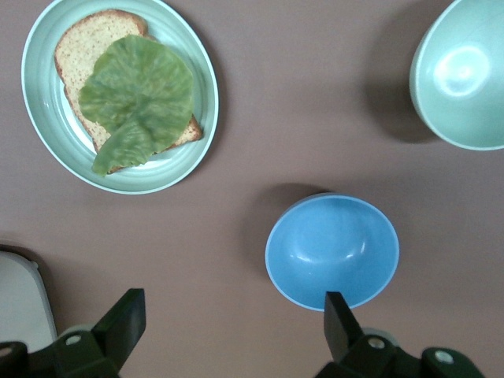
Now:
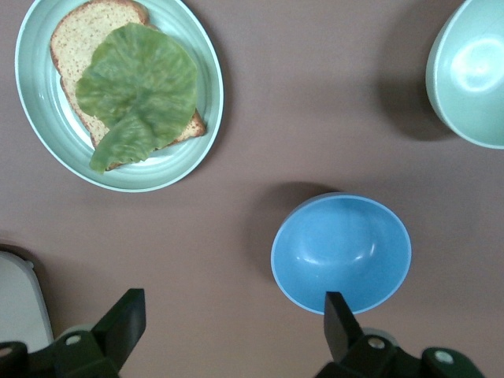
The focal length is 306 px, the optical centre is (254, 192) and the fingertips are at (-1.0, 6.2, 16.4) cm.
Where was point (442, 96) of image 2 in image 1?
[424, 100]
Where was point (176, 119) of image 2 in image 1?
[174, 124]
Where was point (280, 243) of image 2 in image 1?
[274, 242]
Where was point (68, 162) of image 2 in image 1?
[71, 166]
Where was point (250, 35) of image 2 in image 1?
[244, 44]
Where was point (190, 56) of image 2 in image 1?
[187, 65]
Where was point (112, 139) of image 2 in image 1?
[113, 144]
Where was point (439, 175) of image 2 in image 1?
[425, 175]
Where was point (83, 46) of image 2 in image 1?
[86, 57]
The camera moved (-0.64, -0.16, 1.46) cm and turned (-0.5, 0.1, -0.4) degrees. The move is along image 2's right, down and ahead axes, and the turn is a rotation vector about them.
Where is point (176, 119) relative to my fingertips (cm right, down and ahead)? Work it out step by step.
Match in image 1: (174, 124)
Lens distortion: small
With the camera's turn undone = (174, 124) rotated by (0.5, -0.1, 0.4) degrees = (174, 121)
Shift in x = 174 − 176 = -2 px, too small to triangulate
Estimated depth ≈ 28.5 cm
Right of the camera = (x − centre x) × depth ÷ focal length = (176 − 254) × 28.5 ÷ 306 = -7.3 cm
Down from the camera = (y − centre y) × depth ÷ focal length = (119 − 192) × 28.5 ÷ 306 = -6.8 cm
Offset = (right, down, depth) − fingertips = (-7.3, -6.8, 28.5) − (-1.0, 6.2, 16.4) = (-6.3, -13.0, 12.1) cm
Between the fingers? no
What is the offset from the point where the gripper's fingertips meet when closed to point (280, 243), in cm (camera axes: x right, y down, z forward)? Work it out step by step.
Match in image 1: (274, 242)
Lens distortion: small
With the camera's turn undone = (274, 242) rotated by (0.5, -0.1, 0.4) degrees = (273, 239)
Shift in x = 273 − 280 = -7 px, too small to triangulate
Estimated depth ≈ 31.5 cm
Right of the camera = (x − centre x) × depth ÷ focal length = (280 − 254) × 31.5 ÷ 306 = 2.7 cm
Down from the camera = (y − centre y) × depth ÷ focal length = (243 − 192) × 31.5 ÷ 306 = 5.2 cm
Offset = (right, down, depth) − fingertips = (2.7, 5.2, 31.5) − (-1.0, 6.2, 16.4) = (3.7, -1.0, 15.1) cm
Between the fingers? no
